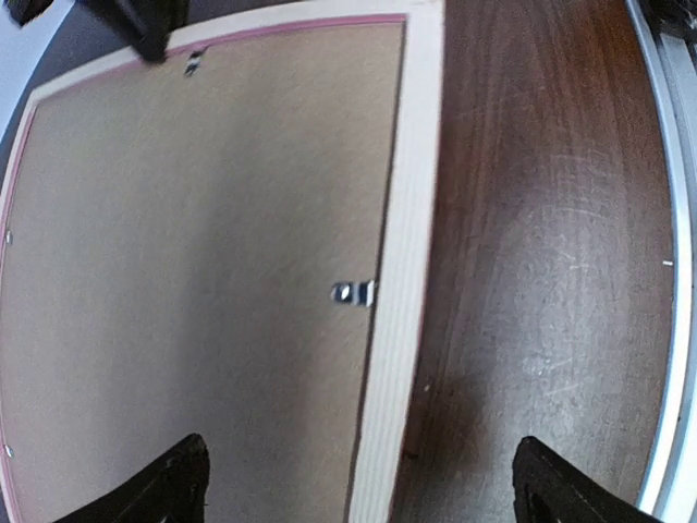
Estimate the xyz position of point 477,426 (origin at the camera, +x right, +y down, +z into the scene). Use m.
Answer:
(0.053, 0.068, 0.146)

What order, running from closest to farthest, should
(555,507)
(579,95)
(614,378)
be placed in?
(555,507), (614,378), (579,95)

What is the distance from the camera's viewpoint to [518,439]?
14.2cm

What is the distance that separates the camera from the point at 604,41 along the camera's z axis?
16.3 cm

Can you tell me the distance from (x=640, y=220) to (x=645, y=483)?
0.430 ft

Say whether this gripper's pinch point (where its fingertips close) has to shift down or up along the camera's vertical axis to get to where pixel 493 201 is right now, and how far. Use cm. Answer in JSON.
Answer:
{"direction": "up", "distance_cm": 8.7}

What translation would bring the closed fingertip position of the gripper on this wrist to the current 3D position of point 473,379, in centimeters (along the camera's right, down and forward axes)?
(4.9, -0.6, 5.7)

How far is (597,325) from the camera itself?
0.467 ft

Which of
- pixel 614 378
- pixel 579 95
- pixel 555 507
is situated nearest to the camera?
pixel 555 507

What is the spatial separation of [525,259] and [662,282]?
0.076 metres

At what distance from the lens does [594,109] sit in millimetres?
158

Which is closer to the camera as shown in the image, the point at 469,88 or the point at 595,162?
the point at 595,162

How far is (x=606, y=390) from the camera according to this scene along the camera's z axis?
13.6cm

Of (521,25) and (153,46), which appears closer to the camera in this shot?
(153,46)

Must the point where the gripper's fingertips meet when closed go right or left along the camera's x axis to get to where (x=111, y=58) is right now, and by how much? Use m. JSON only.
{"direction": "left", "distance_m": 0.168}

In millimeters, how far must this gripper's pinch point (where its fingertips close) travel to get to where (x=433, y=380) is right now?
69

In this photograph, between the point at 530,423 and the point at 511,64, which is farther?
the point at 511,64

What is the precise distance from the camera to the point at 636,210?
0.145m

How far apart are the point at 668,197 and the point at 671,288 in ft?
0.157

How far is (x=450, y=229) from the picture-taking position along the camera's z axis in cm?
16.4

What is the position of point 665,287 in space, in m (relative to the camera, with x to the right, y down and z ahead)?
(0.151, 0.007, 0.136)

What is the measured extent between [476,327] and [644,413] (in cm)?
9.8

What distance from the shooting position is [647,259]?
14.0 cm

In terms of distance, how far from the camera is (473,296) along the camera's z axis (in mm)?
155

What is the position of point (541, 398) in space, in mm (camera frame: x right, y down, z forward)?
(82, 56, 143)

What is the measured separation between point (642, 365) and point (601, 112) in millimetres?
133

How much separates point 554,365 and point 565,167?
0.095 meters
